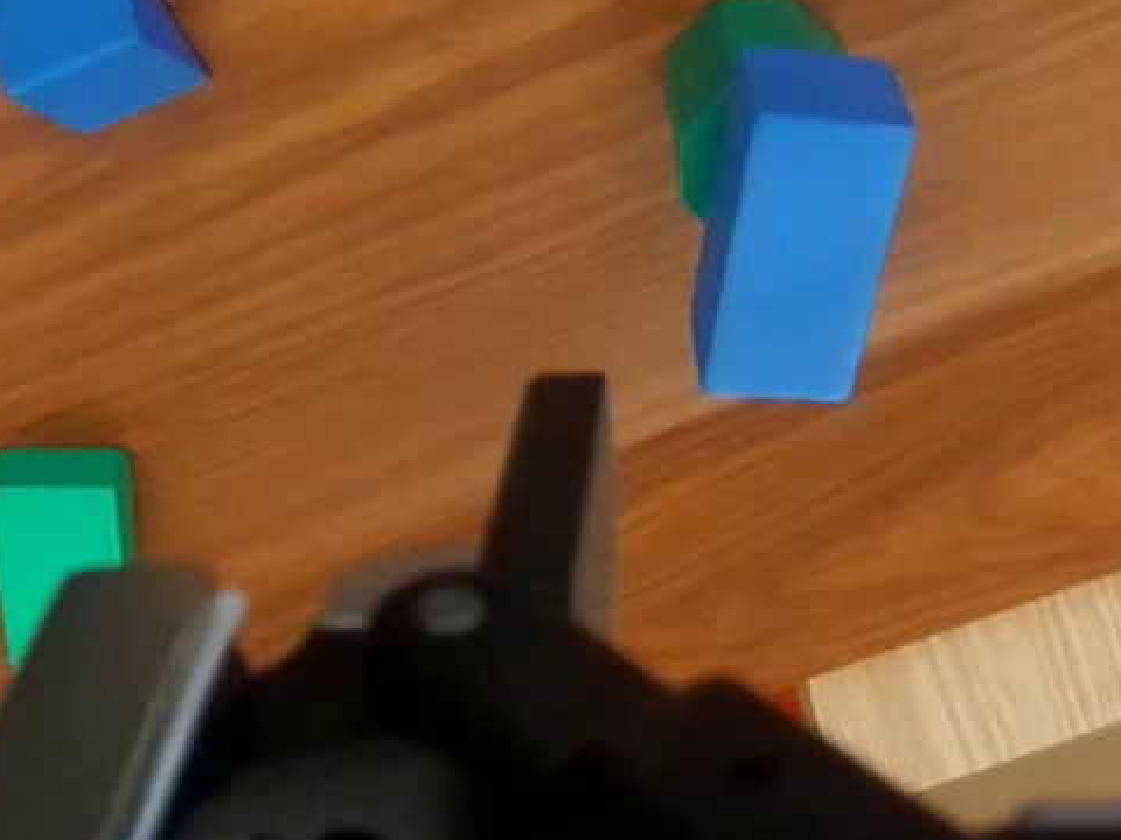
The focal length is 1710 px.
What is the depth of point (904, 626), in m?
0.450
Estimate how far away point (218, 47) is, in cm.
35.0
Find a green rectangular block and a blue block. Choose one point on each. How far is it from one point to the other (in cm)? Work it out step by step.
Green rectangular block: pixel (59, 507), depth ≈ 38.3 cm
Blue block: pixel (818, 145), depth ≈ 29.6 cm
Gap in the image plane ≈ 18.5 cm
Depth gap = 38.3 - 29.6 = 8.7 cm
Total distance = sqrt(gap in the image plane^2 + depth gap^2) = sqrt(18.5^2 + 8.7^2) = 20.4 cm
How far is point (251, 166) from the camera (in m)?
0.365
